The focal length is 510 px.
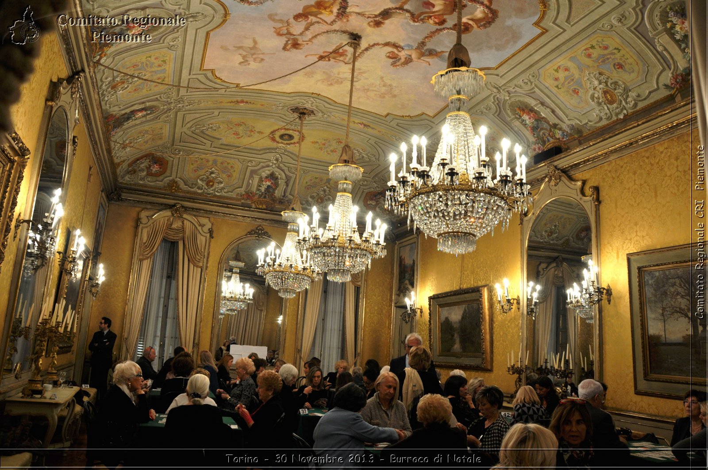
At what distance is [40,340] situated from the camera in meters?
6.36

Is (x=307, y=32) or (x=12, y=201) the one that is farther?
(x=307, y=32)

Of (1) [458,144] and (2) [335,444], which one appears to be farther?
(1) [458,144]

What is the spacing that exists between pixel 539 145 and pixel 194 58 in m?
6.47

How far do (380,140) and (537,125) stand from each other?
3641mm

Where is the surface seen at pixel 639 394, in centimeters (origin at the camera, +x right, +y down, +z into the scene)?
(401, 225, 720)

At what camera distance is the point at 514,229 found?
1039 centimetres

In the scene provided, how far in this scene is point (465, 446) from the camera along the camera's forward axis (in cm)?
383

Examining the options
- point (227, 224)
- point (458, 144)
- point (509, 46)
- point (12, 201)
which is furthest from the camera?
point (227, 224)

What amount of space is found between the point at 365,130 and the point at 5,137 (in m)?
11.1

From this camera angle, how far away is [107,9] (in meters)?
6.60

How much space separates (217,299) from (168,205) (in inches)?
113

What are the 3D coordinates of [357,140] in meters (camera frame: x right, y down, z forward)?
(0.08, -2.22, 12.05)

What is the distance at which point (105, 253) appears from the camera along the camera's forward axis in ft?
42.7

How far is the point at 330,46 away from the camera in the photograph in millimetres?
8273

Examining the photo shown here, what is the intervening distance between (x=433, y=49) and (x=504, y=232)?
432 cm

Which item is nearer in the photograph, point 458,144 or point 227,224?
point 458,144

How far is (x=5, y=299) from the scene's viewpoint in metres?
5.23

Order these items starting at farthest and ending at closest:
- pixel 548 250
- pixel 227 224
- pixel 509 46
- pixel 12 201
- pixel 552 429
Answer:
1. pixel 227 224
2. pixel 548 250
3. pixel 509 46
4. pixel 12 201
5. pixel 552 429

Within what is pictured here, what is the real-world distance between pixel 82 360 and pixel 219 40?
8.25 m

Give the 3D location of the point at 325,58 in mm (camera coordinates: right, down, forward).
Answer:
(-474, -2984, 8625)

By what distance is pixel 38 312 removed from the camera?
6.54m

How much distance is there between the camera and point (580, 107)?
8.47 meters
